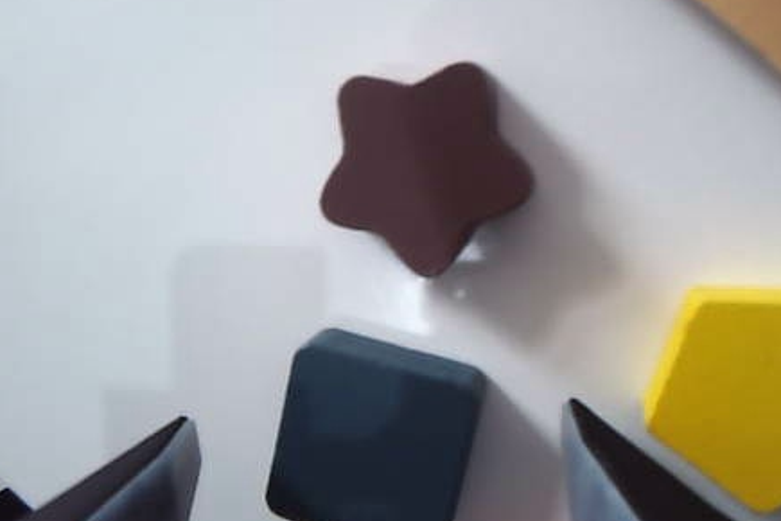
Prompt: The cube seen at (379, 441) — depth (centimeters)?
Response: Roughly 14.0 cm from the viewpoint.

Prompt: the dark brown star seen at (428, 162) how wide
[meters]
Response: Close to 0.032 m.

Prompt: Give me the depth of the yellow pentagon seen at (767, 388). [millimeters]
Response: Roughly 125 mm.

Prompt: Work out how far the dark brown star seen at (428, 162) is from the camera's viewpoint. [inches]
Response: It's roughly 5.1 in from the lens.

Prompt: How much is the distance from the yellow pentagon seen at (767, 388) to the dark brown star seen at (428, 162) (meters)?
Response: approx 0.063 m

